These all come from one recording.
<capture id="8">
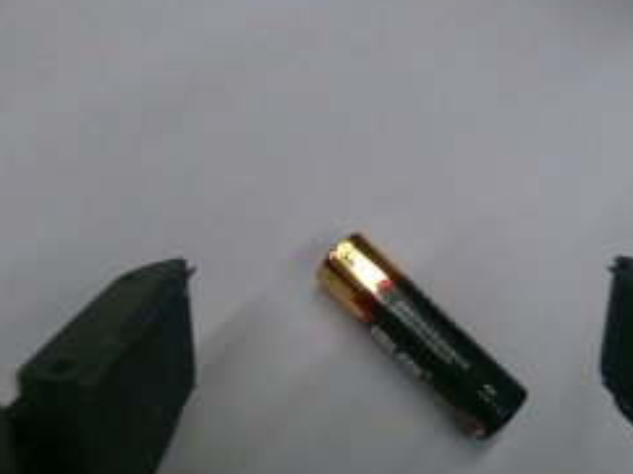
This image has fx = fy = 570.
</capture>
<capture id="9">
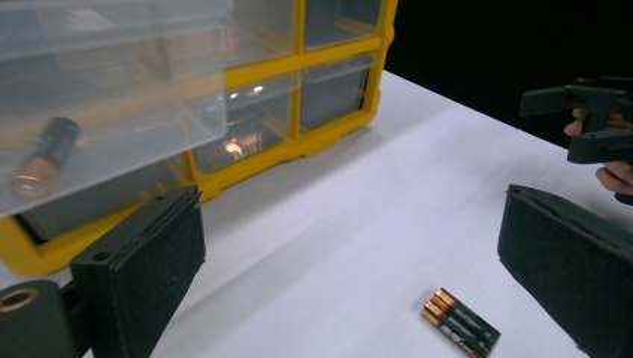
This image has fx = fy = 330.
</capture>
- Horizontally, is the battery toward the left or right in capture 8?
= right
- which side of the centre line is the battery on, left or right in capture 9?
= left
